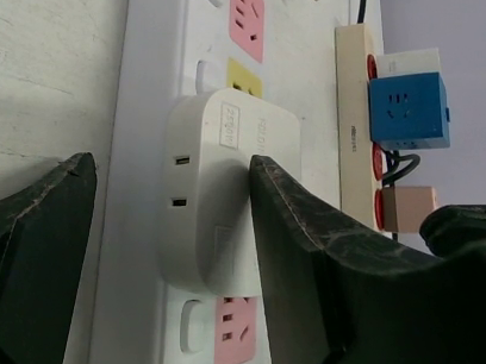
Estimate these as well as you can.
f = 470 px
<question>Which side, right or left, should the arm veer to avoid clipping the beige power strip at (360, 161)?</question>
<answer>left</answer>
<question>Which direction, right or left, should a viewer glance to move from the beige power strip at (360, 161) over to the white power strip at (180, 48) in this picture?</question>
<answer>left</answer>
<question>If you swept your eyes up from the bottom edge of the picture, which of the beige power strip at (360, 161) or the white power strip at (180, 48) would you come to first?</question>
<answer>the beige power strip</answer>
